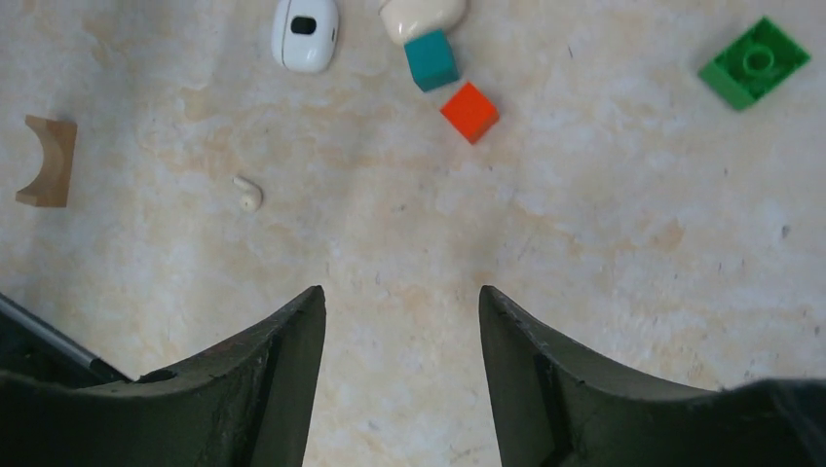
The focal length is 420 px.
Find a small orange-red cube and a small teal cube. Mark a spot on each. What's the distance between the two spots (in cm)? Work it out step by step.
Small orange-red cube: at (469, 109), depth: about 25.0 cm
Small teal cube: at (429, 51), depth: about 25.6 cm
Offset in the image plane: about 4.4 cm
Depth offset = 25.6 - 25.0 = 0.6 cm
Total distance = sqrt(offset in the image plane^2 + depth offset^2) = sqrt(4.4^2 + 0.6^2) = 4.4 cm
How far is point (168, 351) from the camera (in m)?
0.352
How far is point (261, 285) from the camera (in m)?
0.323
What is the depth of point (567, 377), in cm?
7.3
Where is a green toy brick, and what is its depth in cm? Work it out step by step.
Location: (749, 68)
Edges: (735, 42), (773, 88)
Apparent size = sqrt((773 - 735)^2 + (88 - 42)^2) = 60 px
Real size: about 3.1 cm
Distance = focal length * real size / apparent size = 420 * 3.1 / 60 = 21.7 cm
